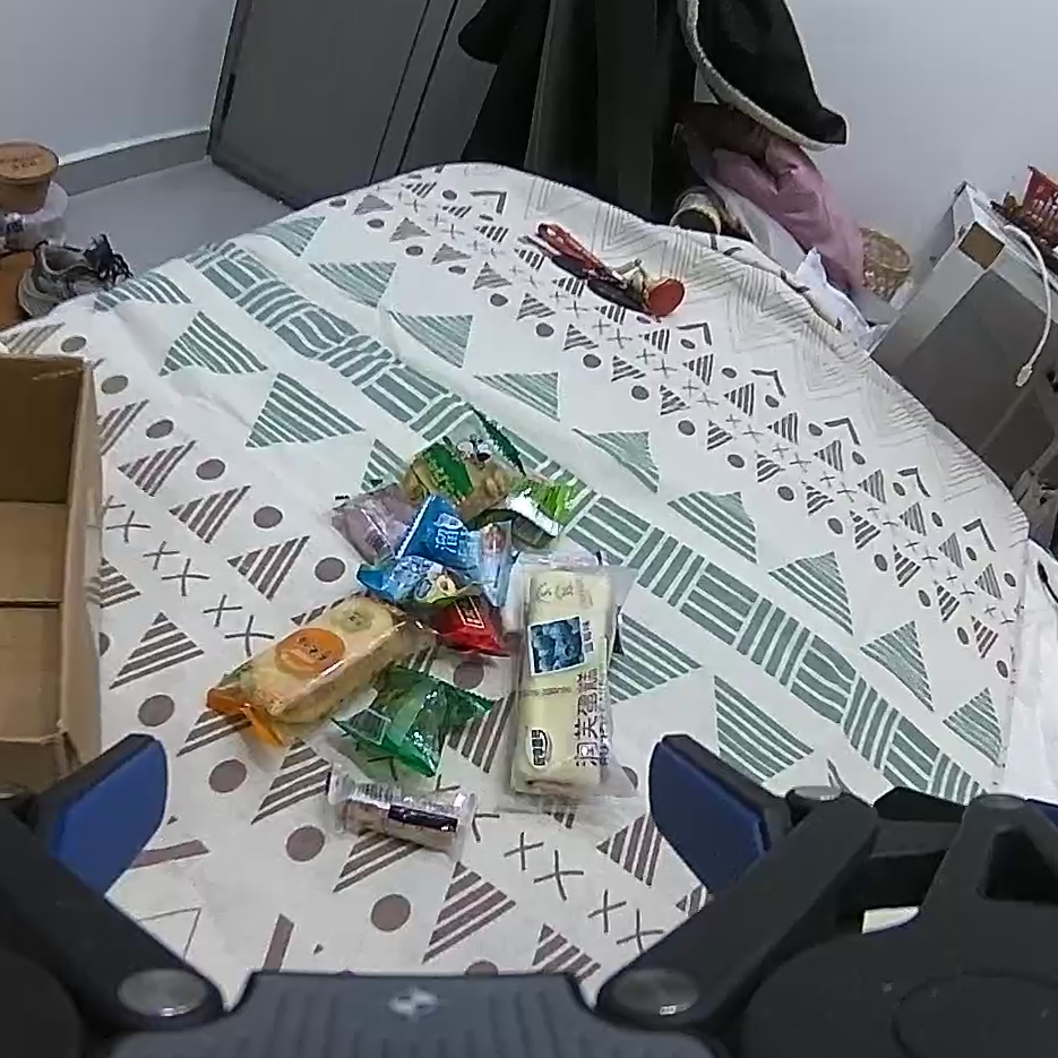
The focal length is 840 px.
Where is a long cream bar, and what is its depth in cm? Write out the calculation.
Pixel: (565, 673)
Opposite edges: (516, 678), (607, 683)
Apparent span = sqrt((607 - 516)^2 + (683 - 678)^2) = 91 px
Actual span: about 4.2 cm
Depth = focal length * actual span / apparent span = 840 * 4.2 / 91 = 38.8 cm
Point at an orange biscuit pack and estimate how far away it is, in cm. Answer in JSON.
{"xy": [317, 661], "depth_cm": 36.6}
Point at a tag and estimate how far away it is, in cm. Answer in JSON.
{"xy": [605, 266], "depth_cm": 74.7}
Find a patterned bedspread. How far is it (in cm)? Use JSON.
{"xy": [758, 492], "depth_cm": 58.2}
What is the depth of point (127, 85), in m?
1.411
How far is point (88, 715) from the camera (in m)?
0.294
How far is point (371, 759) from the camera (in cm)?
36.8
